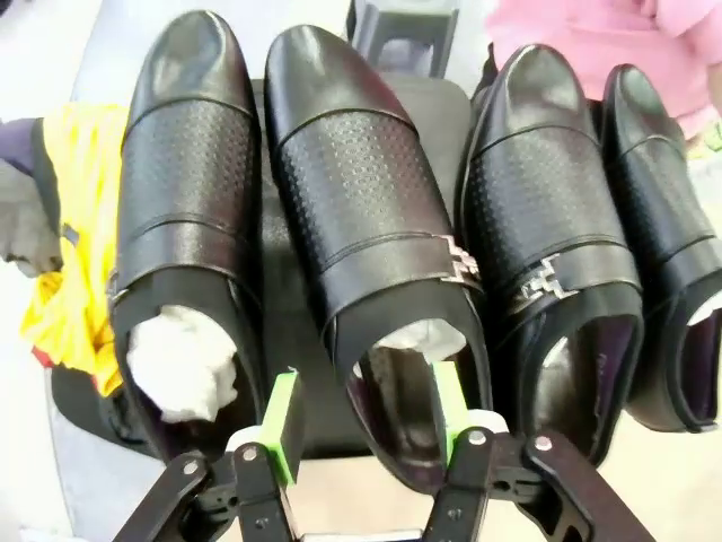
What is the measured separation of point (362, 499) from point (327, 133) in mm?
297

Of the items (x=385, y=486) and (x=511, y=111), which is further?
(x=385, y=486)

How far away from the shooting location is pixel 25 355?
1.10 m

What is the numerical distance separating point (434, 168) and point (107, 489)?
145.7cm

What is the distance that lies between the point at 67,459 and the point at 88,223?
1.11 meters

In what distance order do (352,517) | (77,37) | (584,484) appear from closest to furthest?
(584,484) → (352,517) → (77,37)

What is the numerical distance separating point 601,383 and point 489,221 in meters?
0.12

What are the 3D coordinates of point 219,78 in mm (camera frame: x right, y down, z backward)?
(-76, -106, -190)

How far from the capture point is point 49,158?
1.523 ft

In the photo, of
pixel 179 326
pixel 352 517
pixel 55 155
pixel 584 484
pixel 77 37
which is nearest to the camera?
pixel 584 484

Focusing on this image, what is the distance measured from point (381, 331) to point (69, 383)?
873 mm

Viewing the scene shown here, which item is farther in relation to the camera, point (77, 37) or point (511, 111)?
point (77, 37)

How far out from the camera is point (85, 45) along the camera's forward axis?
49.52 inches

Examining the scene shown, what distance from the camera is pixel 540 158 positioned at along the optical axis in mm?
208

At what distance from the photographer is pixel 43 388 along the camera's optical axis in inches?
42.90

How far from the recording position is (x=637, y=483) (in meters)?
0.35

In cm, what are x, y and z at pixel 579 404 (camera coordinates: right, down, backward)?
(13.5, 7.9, -22.4)

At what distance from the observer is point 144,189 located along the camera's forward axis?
0.17 metres

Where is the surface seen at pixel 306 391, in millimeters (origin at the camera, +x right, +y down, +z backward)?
(-38, 75, -263)

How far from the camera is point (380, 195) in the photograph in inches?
6.97

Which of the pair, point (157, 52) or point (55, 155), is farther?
point (55, 155)

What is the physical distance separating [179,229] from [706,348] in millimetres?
349

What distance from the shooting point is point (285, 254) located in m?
0.25
